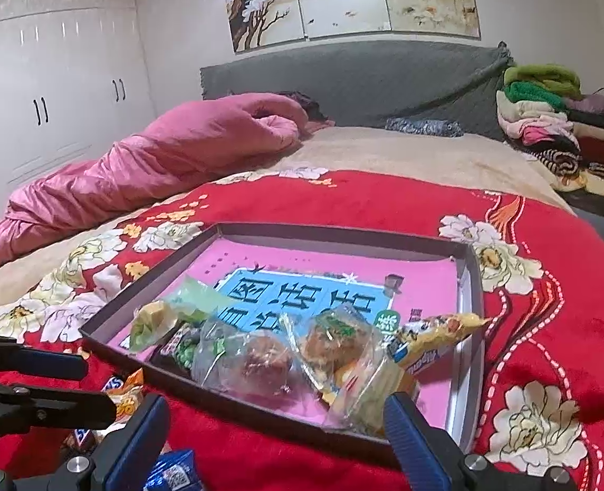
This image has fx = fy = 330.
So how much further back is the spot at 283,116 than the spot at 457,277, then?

~107.9 centimetres

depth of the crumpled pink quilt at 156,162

~76.2 centimetres

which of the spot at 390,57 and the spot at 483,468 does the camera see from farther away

The spot at 390,57

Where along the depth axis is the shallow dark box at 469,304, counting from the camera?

~23.4 centimetres

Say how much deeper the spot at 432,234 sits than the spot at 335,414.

~25.2 centimetres

